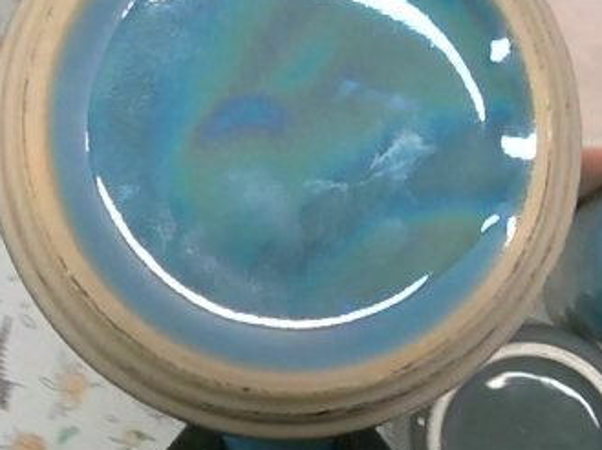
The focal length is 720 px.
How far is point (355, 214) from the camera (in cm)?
9.4
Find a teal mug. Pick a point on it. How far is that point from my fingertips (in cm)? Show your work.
Where the fingertips would meet: at (281, 415), depth ≈ 14.9 cm
Teal mug: at (284, 145), depth ≈ 9.3 cm
Forward = object depth − fingertip depth = 9.3 − 14.9 = -5.6 cm
Right of the fingertips ≈ 0.1 cm
Down from the fingertips ≈ -4.2 cm
Distance = √(forward² + right² + down²) = √((-5.6)² + 0.1² + (-4.2)²) = 7.0 cm
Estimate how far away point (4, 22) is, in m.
0.381
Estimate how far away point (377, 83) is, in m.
0.094
